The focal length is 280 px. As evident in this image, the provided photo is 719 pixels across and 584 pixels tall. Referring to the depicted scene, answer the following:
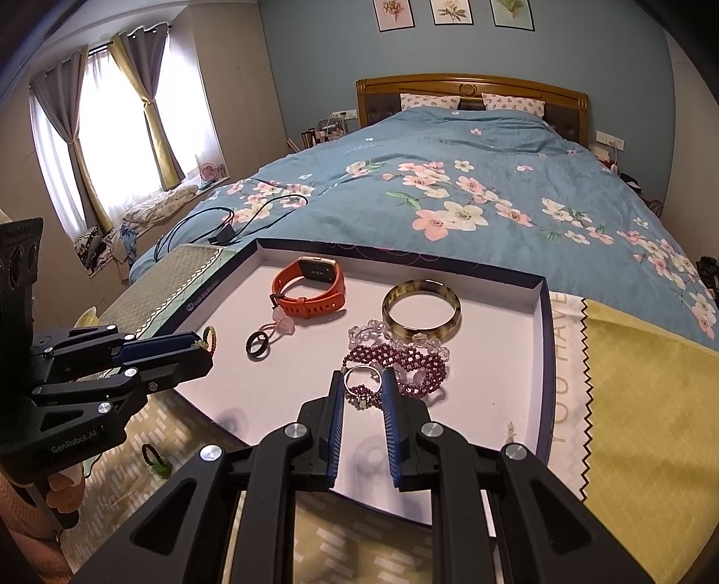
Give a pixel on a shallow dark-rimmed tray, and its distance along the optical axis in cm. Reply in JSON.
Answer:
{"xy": [546, 360], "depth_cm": 14.3}

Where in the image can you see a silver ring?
[362, 383]

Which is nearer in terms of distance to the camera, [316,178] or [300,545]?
[300,545]

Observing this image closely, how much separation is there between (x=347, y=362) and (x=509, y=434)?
4.65 inches

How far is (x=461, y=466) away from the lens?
0.204ft

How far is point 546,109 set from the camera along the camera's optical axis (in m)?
1.13

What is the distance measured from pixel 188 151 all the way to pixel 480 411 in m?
2.84

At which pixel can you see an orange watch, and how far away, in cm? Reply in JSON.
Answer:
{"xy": [310, 288], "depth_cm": 25.8}

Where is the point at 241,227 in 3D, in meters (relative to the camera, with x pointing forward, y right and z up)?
(0.667, -0.321, 0.224)

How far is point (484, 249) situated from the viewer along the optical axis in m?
0.38

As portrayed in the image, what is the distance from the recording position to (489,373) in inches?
6.61

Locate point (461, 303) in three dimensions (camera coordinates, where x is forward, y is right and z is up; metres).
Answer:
(0.216, 0.082, 0.006)

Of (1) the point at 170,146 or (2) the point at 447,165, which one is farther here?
(1) the point at 170,146

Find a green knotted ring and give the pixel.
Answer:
(157, 463)

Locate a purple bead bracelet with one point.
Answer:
[405,360]

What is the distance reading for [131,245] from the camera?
1.42 metres

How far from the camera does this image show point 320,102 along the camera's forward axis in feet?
6.57

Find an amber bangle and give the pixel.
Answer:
(421,310)

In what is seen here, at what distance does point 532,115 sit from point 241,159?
92.69 inches

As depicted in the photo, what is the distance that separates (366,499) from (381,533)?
2.2cm

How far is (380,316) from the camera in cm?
21.9

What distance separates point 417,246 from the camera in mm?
407

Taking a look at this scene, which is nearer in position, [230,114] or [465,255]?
[465,255]
